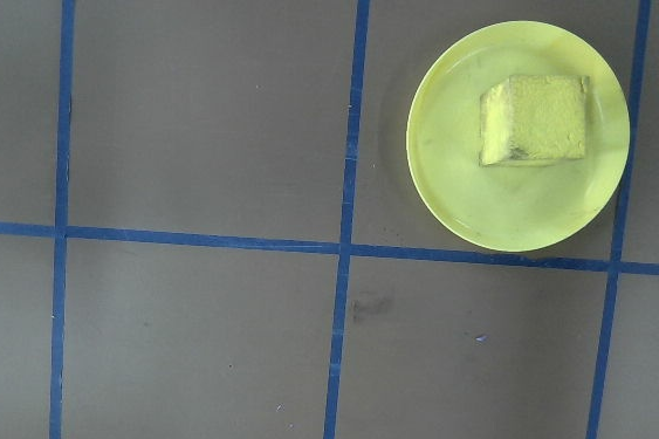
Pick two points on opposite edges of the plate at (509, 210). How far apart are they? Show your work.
Physical span ~ 18.4 cm
Opposite edges: (406, 136), (629, 136)
Span in pixels = 629 - 406 = 223 px
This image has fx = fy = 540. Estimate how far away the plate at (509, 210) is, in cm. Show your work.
Depth = focal length * physical span / span in pixels = 540 * 18.4 / 223 = 44.6 cm
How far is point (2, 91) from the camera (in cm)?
45.0
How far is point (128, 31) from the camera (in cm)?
44.6
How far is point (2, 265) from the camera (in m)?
0.467
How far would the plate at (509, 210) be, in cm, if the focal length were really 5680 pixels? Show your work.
Depth = focal length * physical span / span in pixels = 5680 * 18.4 / 223 = 468.7 cm
